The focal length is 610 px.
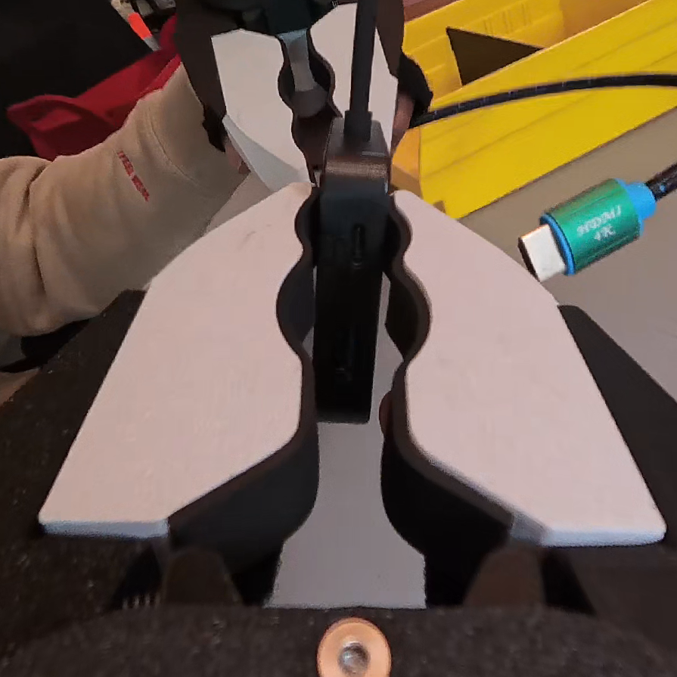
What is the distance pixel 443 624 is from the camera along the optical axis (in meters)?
0.057

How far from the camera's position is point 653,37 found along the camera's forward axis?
16.52 inches

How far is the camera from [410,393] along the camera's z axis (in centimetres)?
8.1

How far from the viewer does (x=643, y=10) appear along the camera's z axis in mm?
401

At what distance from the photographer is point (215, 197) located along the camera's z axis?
1.290 ft

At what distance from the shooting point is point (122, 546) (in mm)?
67

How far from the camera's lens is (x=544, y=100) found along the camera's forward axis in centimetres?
41.7

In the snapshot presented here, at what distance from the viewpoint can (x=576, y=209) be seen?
0.152 m
